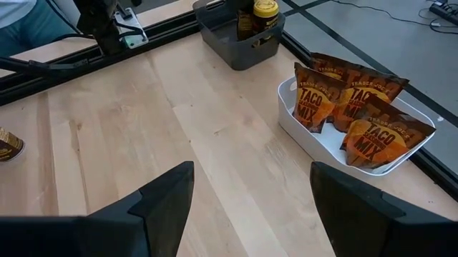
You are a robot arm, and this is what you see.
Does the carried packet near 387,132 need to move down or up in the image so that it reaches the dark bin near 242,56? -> up
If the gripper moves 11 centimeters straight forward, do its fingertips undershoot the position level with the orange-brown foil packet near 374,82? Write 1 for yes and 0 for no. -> 1
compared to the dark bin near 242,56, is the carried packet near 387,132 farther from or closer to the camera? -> closer
